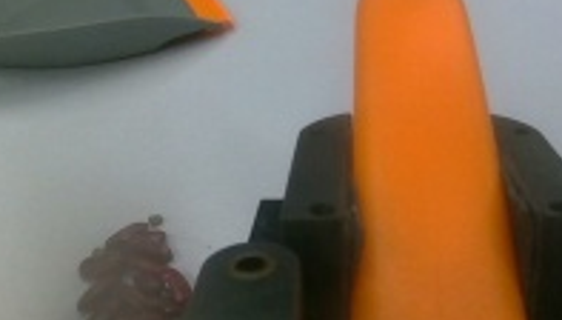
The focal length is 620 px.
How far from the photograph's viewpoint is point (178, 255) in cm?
22.0

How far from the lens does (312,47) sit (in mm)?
299

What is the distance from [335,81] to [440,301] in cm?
21.0

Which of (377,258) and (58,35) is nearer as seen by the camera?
(377,258)

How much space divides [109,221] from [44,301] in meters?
0.035

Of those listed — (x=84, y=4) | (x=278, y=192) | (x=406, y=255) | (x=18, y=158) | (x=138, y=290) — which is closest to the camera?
(x=406, y=255)

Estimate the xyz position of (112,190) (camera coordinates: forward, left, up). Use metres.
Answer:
(0.250, 0.064, -0.011)

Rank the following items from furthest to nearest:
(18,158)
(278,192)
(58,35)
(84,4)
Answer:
(84,4) → (58,35) → (18,158) → (278,192)

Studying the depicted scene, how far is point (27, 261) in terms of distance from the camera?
231 millimetres

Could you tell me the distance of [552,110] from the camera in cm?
23.8

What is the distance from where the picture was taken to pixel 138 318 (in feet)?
0.663

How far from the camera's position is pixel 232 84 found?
28.8 centimetres

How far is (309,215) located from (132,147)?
7.90 inches

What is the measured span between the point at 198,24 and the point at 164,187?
0.107 metres

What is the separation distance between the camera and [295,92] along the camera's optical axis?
27.5cm

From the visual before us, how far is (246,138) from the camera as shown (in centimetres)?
25.8

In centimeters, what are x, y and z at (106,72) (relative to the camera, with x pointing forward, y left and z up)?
(31.2, 8.3, 4.3)

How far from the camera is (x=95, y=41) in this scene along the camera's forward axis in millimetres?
316

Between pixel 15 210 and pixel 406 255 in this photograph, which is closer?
pixel 406 255

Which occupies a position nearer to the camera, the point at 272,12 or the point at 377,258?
the point at 377,258

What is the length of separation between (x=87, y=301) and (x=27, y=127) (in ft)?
0.363

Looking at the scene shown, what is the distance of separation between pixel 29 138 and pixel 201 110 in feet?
0.245

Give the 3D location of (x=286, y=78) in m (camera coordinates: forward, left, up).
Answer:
(0.283, -0.003, 0.037)
